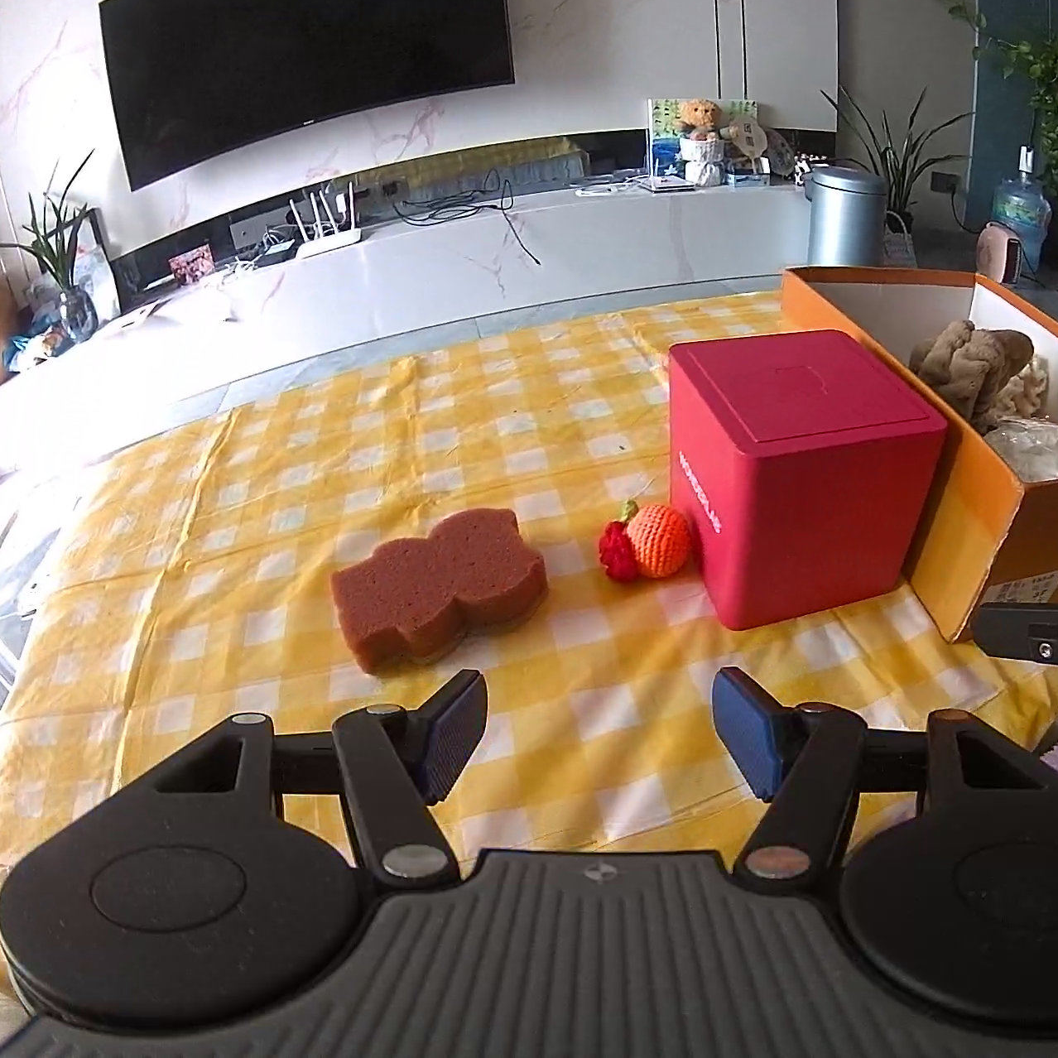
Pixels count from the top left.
**wondering how long the brown sponge at (414, 596) is
I need it in centimetres.**
11 cm.

**The yellow checked cloth at (189, 611) is how far from the camera, in centimetres?**
36 cm.

**Which would the camera see as farther away: the orange cardboard box at (993, 536) or the brown sponge at (414, 596)?**
The brown sponge.

